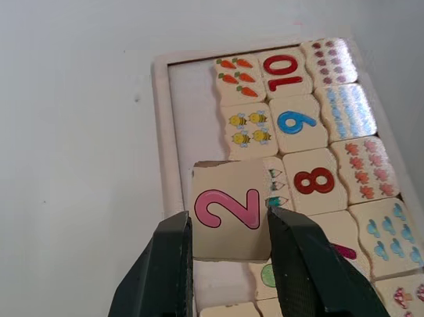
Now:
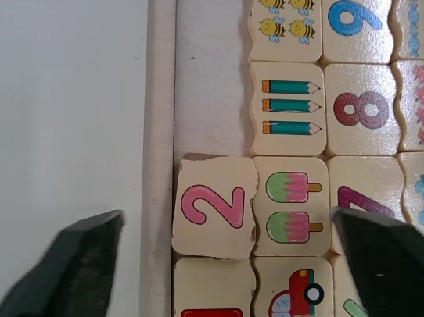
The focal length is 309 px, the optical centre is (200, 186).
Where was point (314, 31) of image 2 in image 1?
[270, 135]
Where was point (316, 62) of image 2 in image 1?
[275, 155]
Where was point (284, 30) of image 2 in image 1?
[249, 138]
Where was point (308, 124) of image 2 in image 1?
[278, 198]
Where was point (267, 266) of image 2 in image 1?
[267, 307]
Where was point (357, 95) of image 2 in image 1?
[309, 172]
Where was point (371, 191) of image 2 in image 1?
[334, 238]
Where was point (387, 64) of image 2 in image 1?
[326, 147]
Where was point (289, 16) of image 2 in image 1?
[251, 128]
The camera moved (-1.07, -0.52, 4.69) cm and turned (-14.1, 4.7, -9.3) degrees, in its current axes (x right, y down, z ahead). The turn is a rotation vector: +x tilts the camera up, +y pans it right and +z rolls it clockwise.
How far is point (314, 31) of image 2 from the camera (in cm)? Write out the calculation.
Same point in image 1: (270, 135)
Lens distortion: small
Corrected for the turn = (270, 135) rotated by (14.1, -4.7, 9.3) degrees = (262, 65)
Shift in x = 262 − 314 = -52 px
Pixels from centre = 262 − 200 = 62 px
Depth = (focal length × move right − pixels from centre × move ahead) / shift = (309 × (-1.07) − 62 × 4.69) / (-52) = (-330.63 − 290.78) / (-52) = -621.41 / (-52) = 12.0 cm
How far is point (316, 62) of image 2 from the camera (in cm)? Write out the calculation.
Same point in image 1: (275, 155)
Lens distortion: small
Corrected for the turn = (275, 155) rotated by (14.1, -4.7, 9.3) degrees = (262, 87)
Shift in x = 262 − 316 = -54 px
Pixels from centre = 262 − 200 = 62 px
Depth = (focal length × move right − pixels from centre × move ahead) / shift = (309 × (-1.07) − 62 × 4.69) / (-54) = (-330.63 − 290.78) / (-54) = -621.41 / (-54) = 11.5 cm
